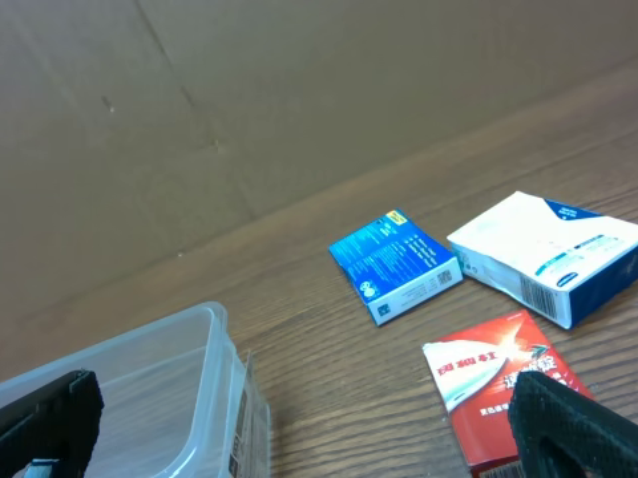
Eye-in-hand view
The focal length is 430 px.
Q: What's the z-distance of pixel column 456, row 210 from the camera? Use mm. No need to be exact.
A: 456
Q: how far between pixel column 185, row 340 and pixel column 29, row 124
Use mm. No need to be exact.
A: 439
Q: I want to know how far pixel column 285, row 229 is from pixel column 181, row 304. Use mm. No need to be exact.
A: 166
Q: Order pixel column 185, row 340 and pixel column 29, row 124 by distance to the camera: which is closest?
A: pixel column 185, row 340
Q: From pixel column 173, row 225, how far is pixel column 523, row 122? Use mm. No need to be exact.
A: 504
